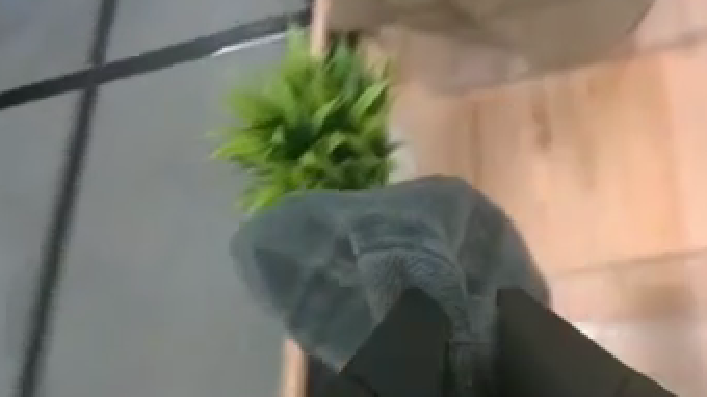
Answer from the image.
The surface at x=547, y=84 or the surface at x=346, y=381: which one is nearer the camera? the surface at x=346, y=381
Ranking the surface at x=570, y=169 and the surface at x=25, y=310 by distance from the camera, which comes out farther? the surface at x=25, y=310
Of the surface at x=88, y=53 and the surface at x=456, y=107, which one is farther from the camera? the surface at x=88, y=53
How much distance separates the camera from the surface at x=65, y=90? 2.265 m
Next, the distance between the surface at x=456, y=107 and the surface at x=570, y=169. 0.101 m
